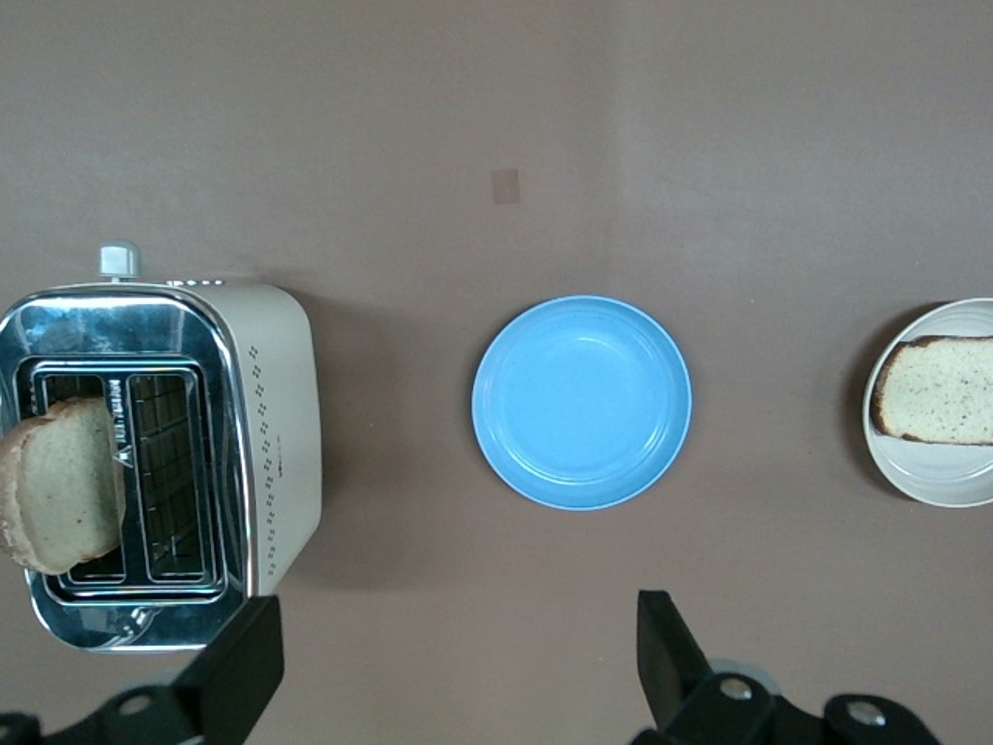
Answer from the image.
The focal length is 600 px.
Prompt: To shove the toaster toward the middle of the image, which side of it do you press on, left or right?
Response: Left

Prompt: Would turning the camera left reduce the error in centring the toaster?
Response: Yes

